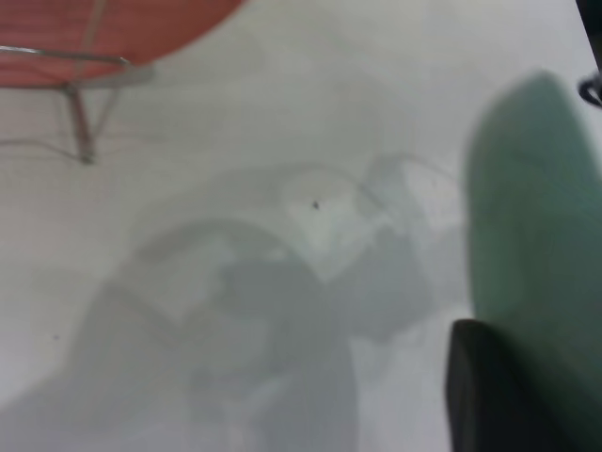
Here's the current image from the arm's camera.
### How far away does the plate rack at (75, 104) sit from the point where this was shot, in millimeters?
Approximately 309mm.

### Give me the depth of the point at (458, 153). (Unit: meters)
Around 0.50m.

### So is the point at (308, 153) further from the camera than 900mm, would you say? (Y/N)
N

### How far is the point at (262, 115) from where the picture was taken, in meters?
Looks like 0.38m.

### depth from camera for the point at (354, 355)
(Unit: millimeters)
It's roughly 376mm from the lens.

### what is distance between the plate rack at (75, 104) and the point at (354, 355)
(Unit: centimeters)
The distance is about 22cm.

